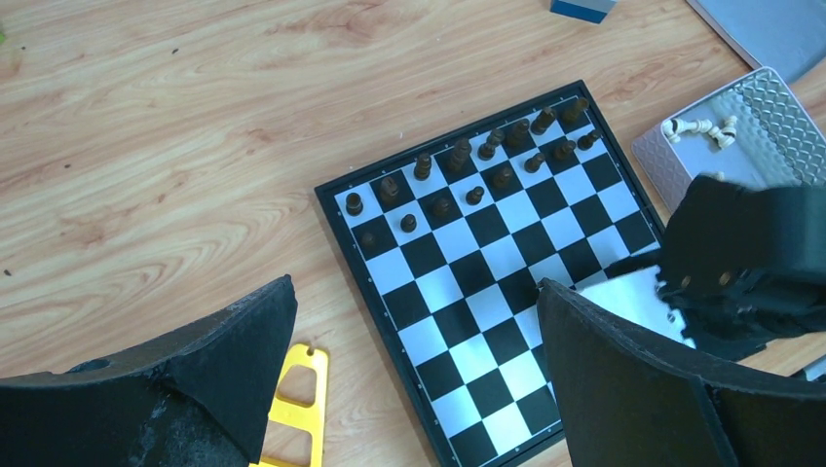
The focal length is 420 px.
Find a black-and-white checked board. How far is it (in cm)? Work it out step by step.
Location: (448, 276)
Edge pixels: (383, 341), (654, 217)
Apparent size = sqrt((654 - 383)^2 + (341 - 217)^2) = 298 px
True size: about 31.0 cm
Distance from the camera = focal length * true size / apparent size = 420 * 31.0 / 298 = 43.7 cm
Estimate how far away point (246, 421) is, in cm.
10.6
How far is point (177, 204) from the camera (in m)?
0.41
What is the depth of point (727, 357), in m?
0.28
